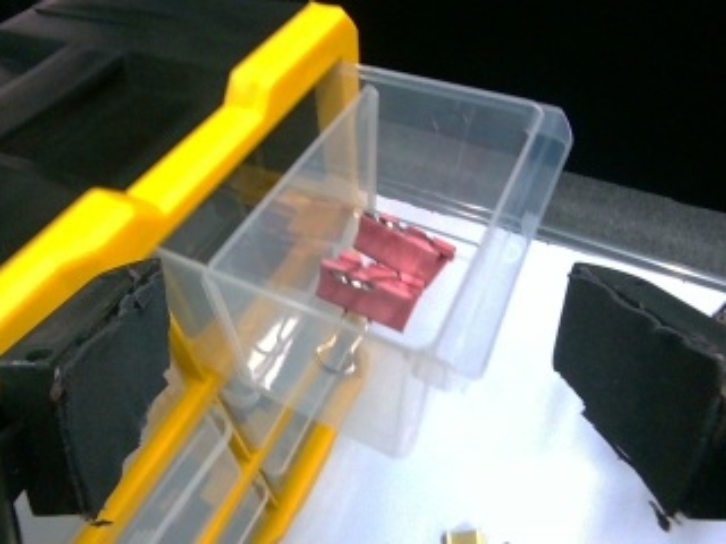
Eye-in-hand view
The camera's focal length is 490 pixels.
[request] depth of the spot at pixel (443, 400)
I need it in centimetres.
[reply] 42.6 cm
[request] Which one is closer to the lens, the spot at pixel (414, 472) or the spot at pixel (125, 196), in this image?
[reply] the spot at pixel (125, 196)
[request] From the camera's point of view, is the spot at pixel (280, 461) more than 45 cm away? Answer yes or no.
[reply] no
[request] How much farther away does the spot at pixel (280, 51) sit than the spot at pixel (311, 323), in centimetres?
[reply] 4.5 cm
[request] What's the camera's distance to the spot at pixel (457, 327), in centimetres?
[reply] 12.4 cm
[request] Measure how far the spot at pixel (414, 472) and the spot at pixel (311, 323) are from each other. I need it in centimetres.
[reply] 29.7 cm
